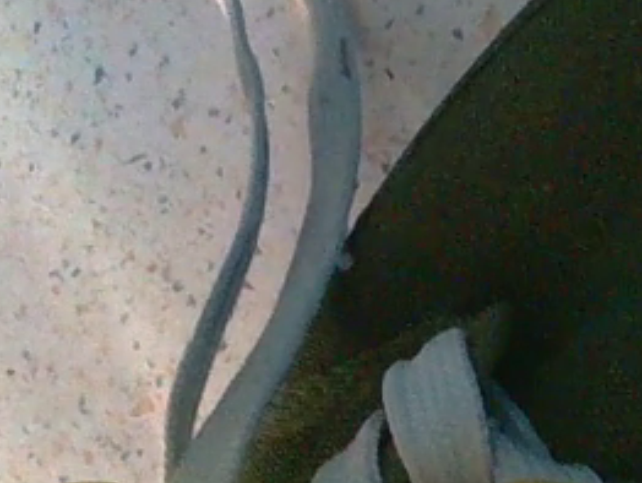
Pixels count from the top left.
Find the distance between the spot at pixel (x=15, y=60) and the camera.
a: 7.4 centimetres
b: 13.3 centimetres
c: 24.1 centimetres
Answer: c
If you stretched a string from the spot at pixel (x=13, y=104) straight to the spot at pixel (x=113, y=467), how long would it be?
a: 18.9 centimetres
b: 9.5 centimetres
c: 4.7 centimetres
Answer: b
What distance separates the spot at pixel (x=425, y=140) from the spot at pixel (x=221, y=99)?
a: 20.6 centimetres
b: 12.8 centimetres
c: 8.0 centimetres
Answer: c
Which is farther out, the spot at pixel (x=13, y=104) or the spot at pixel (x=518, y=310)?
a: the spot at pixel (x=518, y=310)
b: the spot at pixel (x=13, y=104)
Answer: b
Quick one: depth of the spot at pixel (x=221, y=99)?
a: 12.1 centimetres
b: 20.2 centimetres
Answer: b
